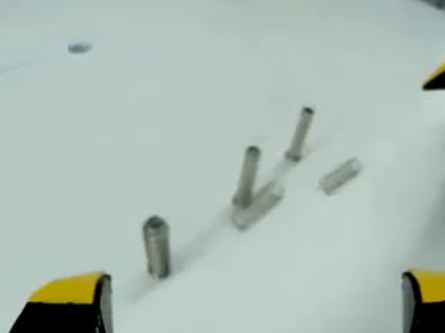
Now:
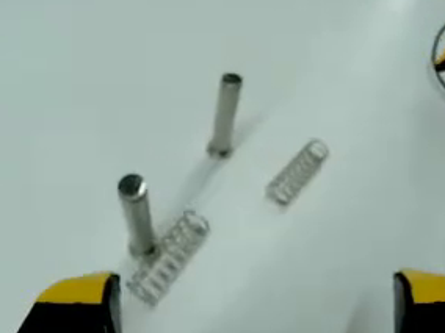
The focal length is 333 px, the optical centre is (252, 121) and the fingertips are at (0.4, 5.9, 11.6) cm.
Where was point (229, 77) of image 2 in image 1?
[305, 110]
